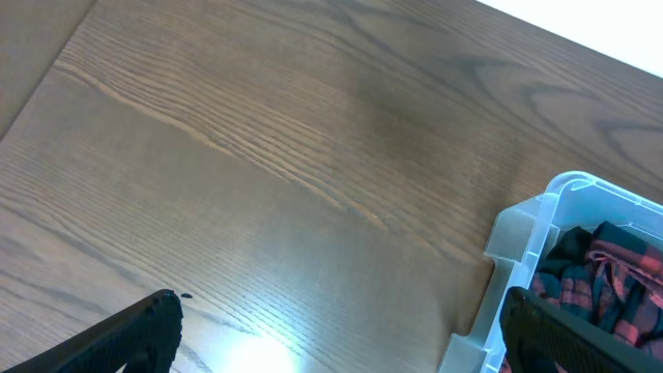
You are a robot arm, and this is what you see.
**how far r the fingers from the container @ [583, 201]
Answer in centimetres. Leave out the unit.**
33.9

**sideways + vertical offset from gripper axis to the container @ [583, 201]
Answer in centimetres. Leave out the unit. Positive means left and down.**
(-24.6, 8.4)

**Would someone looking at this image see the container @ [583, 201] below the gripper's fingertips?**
no

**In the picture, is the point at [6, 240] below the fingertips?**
no

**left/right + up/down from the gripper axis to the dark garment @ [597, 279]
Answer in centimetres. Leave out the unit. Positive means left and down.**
(-26.2, 15.5)

